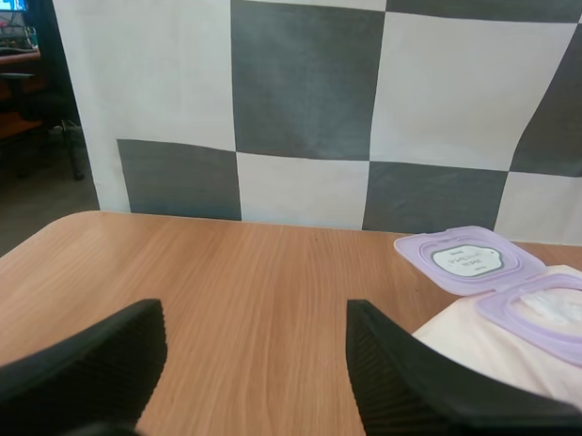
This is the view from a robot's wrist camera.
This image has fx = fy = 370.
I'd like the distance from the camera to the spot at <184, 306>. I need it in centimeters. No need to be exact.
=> 32 centimeters
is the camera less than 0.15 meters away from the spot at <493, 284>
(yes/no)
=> no
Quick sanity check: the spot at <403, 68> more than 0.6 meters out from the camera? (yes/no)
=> no
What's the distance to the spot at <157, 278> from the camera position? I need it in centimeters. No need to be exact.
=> 36 centimeters
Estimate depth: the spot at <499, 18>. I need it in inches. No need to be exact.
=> 12 inches
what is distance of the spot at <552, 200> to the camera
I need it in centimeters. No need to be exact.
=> 40 centimeters
